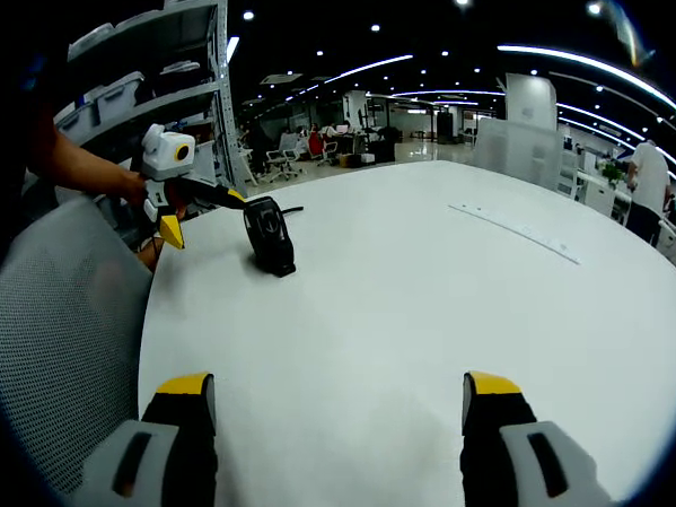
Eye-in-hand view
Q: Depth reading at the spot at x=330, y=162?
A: 4.92 m
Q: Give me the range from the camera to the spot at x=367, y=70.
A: 4.62 m
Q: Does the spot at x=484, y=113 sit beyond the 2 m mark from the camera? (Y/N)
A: Y
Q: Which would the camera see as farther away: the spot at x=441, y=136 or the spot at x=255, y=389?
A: The spot at x=441, y=136
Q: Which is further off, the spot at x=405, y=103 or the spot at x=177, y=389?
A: The spot at x=405, y=103
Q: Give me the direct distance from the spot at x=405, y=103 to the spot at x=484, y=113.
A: 2.14 m
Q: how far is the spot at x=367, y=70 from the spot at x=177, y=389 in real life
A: 6.52 m
